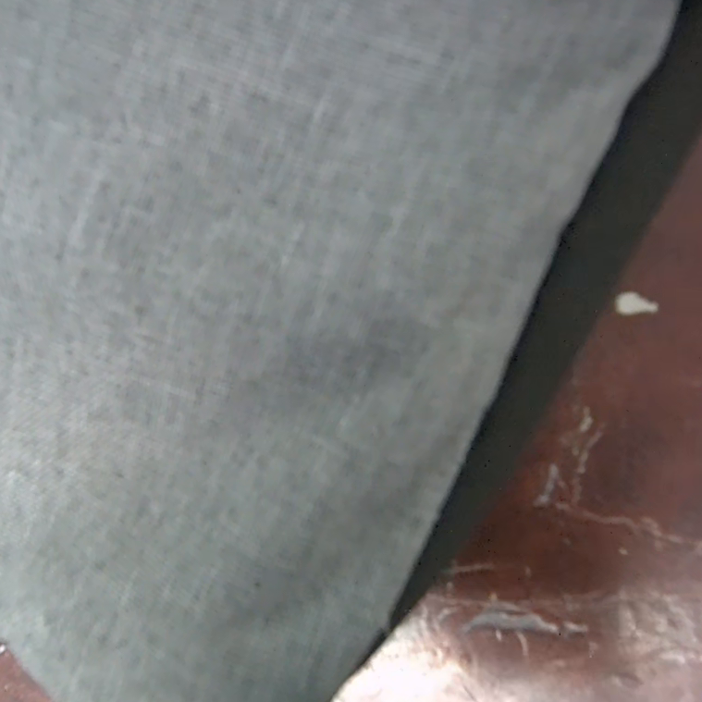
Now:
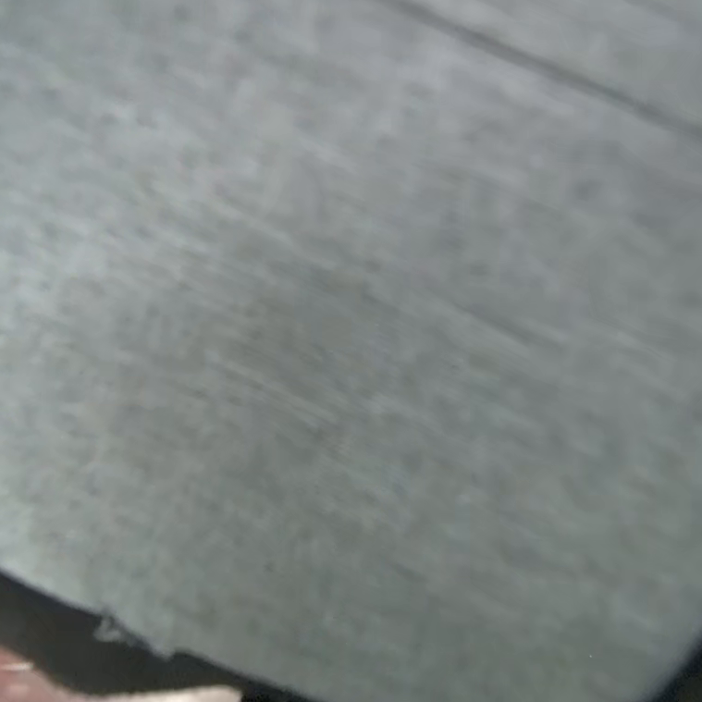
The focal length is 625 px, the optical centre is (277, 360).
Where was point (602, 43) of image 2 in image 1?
out of view
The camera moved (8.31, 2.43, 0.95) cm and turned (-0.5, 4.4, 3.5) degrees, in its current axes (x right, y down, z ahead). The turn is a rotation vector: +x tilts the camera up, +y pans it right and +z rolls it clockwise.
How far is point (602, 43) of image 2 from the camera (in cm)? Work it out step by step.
Same point in image 1: out of view, so can't triangulate
Depth ≈ 5.7 cm
